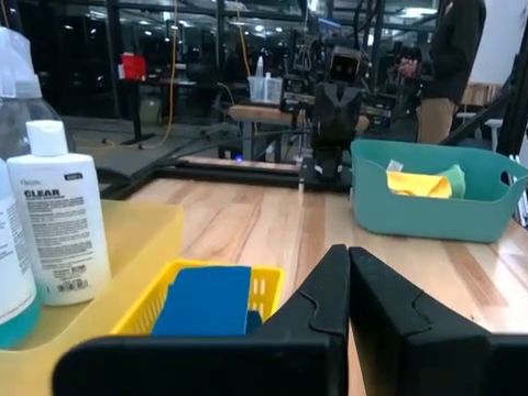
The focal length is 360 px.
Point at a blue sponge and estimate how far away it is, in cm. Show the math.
Location: (204, 312)
Edges: (165, 301), (248, 301)
Size in the image = 248 - 165 = 83 px
True size ≈ 6.3 cm
Distance = focal length · true size / size in the image = 360 · 6.3 / 83 = 27.3 cm
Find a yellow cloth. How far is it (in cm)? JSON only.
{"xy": [417, 185], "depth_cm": 59.8}
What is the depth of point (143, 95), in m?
4.418
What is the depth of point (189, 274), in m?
0.310
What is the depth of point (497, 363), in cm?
3.5
